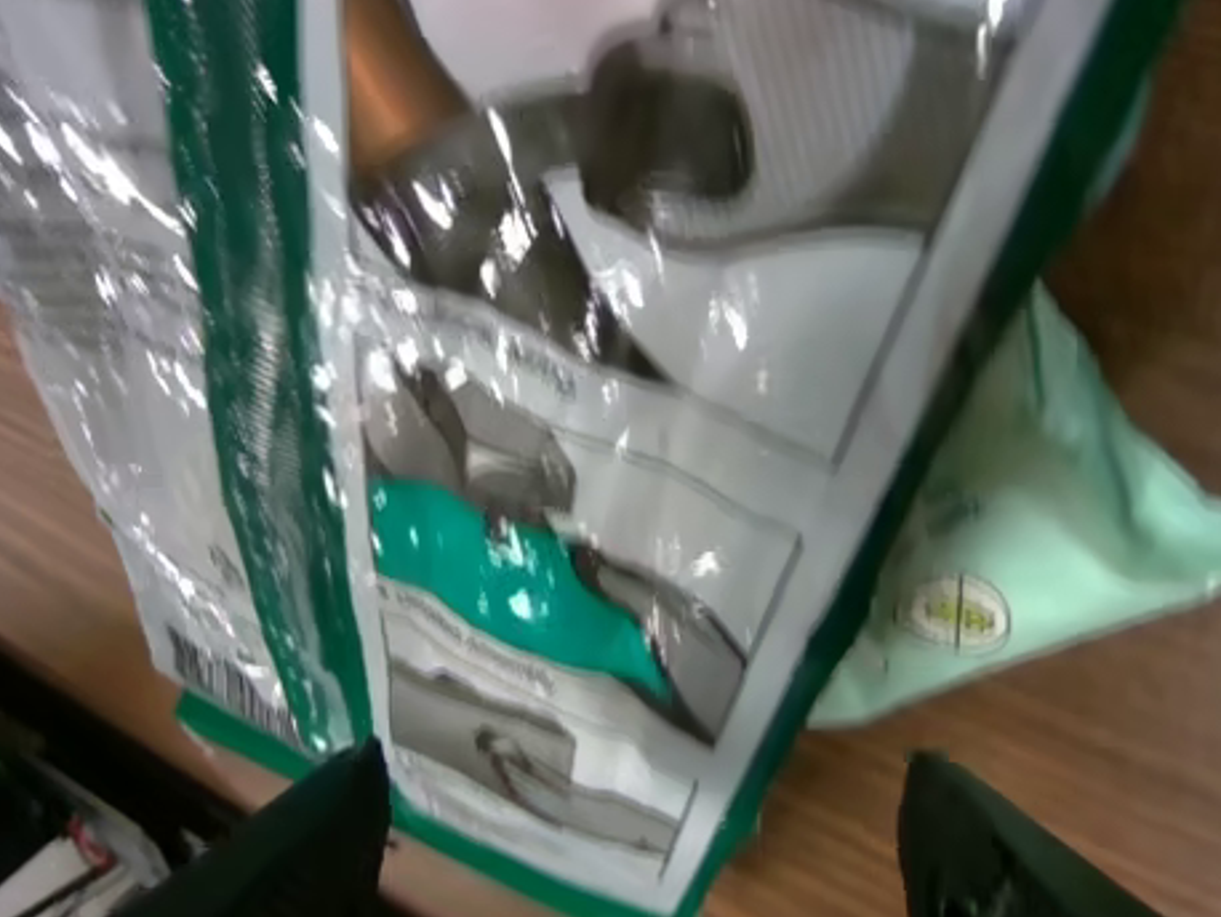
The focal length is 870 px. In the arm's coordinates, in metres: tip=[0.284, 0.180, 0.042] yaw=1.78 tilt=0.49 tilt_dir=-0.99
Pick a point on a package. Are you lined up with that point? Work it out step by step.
Package: at (574, 531)
Going straight down, the gripper lands at: (685, 713)
Error right in the image ≈ -0.013 m
Error up in the image ≈ 0.023 m
Image right, in the arm's axes = (cos(yaw), sin(yaw)) = (cos(1.78), sin(1.78)) = (-0.208, 0.978)
Image up, in the arm's axes = (-sin(yaw), cos(yaw)) = (-0.978, -0.208)
Move = error right · image right + error up · image up = -0.013 · (-0.208, 0.978) + 0.023 · (-0.978, -0.208) = (-0.020, -0.017) m
Target = tip + move = (0.284, 0.180) + (-0.020, -0.017) = (0.264, 0.163) m
Length of the move = √((-0.020)² + (-0.017)²) = 0.026 m
Lined up (within 0.02 m)? 0.026 ≥ 0.02, so no
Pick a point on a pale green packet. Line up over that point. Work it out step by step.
Pale green packet: at (1051, 558)
Going straight down, the gripper lands at: (685, 713)
Error right in the image ≈ 0.033 m
Error up in the image ≈ 0.026 m
Image right, in the arm's axes = (cos(yaw), sin(yaw)) = (cos(1.78), sin(1.78)) = (-0.208, 0.978)
Image up, in the arm's axes = (-sin(yaw), cos(yaw)) = (-0.978, -0.208)
Move = error right · image right + error up · image up = 0.033 · (-0.208, 0.978) + 0.026 · (-0.978, -0.208) = (-0.032, 0.027) m
Target = tip + move = (0.284, 0.180) + (-0.032, 0.027) = (0.252, 0.207) m
Length of the move = √((-0.032)² + 0.027²) = 0.042 m
Lined up already (within 0.02 m)? 0.042 ≥ 0.02, so no
